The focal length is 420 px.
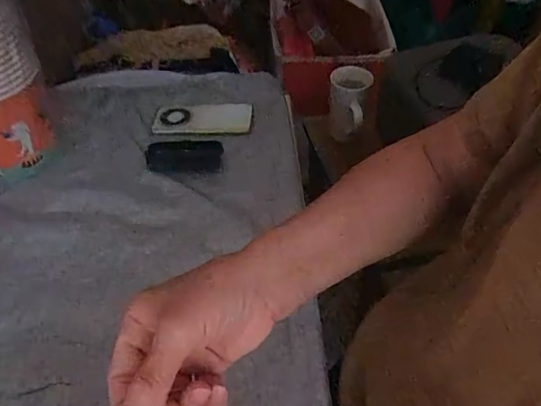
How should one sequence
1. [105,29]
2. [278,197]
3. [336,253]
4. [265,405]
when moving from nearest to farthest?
[336,253] → [265,405] → [278,197] → [105,29]

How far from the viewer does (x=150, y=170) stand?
23.50 inches

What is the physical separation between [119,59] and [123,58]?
0.012 metres

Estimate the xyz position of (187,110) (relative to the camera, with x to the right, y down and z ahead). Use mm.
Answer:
(-139, -155, 709)

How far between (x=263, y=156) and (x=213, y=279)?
0.404m

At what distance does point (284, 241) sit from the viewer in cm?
29.7

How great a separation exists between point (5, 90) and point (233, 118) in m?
0.310

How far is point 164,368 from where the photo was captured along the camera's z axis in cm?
24.1

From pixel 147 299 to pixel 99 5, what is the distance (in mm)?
861

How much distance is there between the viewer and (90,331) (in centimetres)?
44.6

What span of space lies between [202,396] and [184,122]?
19.77 inches

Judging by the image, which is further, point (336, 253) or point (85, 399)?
point (85, 399)

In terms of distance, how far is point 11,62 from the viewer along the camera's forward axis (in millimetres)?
504

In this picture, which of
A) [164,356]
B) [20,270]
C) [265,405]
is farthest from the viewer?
[20,270]

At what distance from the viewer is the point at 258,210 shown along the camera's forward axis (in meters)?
0.566

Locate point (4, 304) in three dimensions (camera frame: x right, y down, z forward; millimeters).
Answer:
(-293, 112, 467)

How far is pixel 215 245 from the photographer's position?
0.525 m

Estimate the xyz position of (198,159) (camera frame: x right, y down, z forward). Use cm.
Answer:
(-10.4, -6.3, 61.4)

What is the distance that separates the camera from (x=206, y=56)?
971 millimetres

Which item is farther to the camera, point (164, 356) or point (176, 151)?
point (176, 151)

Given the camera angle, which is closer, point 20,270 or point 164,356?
point 164,356

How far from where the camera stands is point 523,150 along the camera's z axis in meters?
0.289

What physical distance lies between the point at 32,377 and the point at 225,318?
0.278 m
